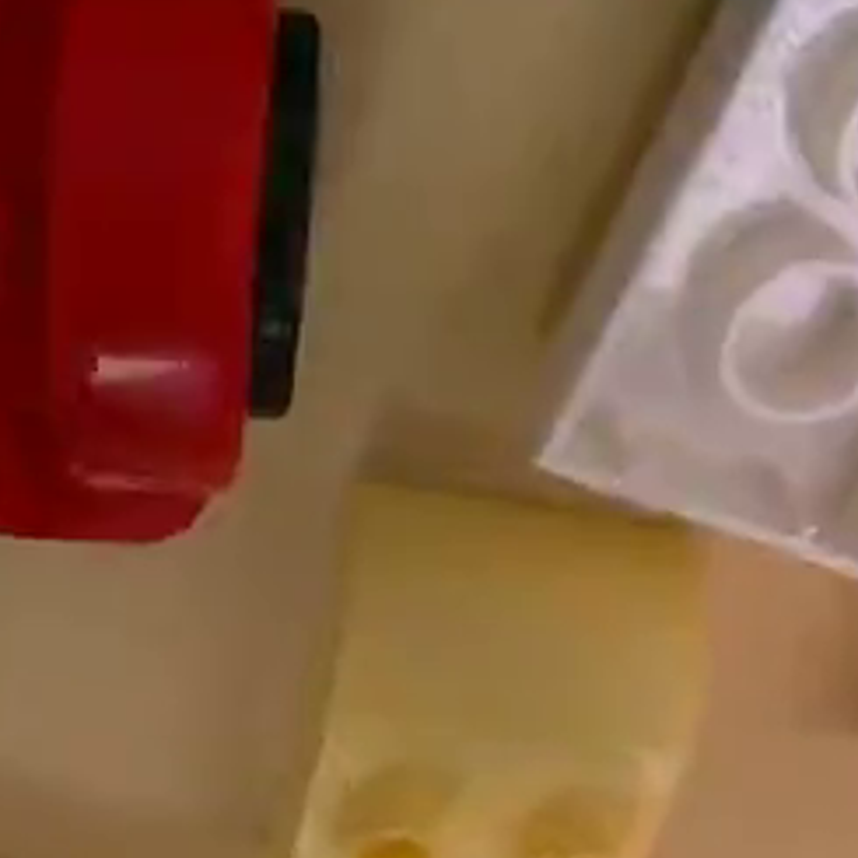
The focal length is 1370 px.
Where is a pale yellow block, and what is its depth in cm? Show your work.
Position in the image: (513, 681)
Edge pixels: (325, 732), (672, 803)
Size in the image = √((672 − 325)² + (803 − 732)²) = 354 px
Real size ≈ 3.1 cm
Depth = focal length × real size / size in the image = 1370 × 3.1 / 354 = 12.0 cm
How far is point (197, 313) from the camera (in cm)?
8.1
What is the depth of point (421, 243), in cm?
11.1
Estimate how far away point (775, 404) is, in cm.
10.7
